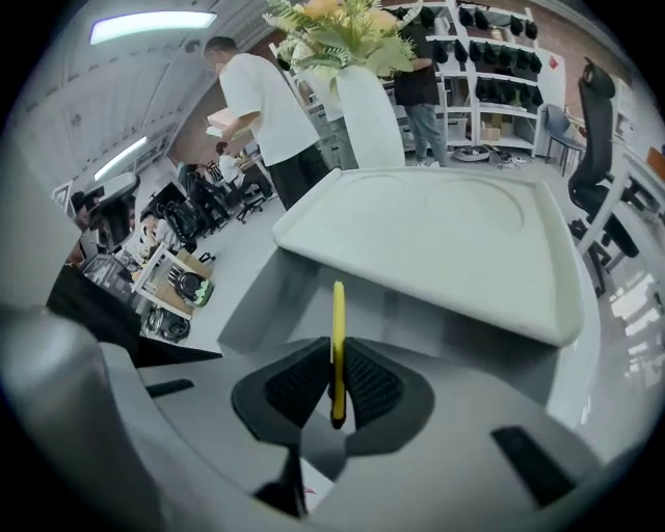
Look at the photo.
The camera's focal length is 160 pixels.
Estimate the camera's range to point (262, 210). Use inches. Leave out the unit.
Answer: 94
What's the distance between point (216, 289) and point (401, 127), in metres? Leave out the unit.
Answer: 2.84
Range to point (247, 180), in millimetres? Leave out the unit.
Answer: 2065
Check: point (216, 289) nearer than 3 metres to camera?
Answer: yes
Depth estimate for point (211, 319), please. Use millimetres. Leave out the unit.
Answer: 1280
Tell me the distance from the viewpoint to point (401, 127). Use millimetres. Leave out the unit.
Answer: 1374
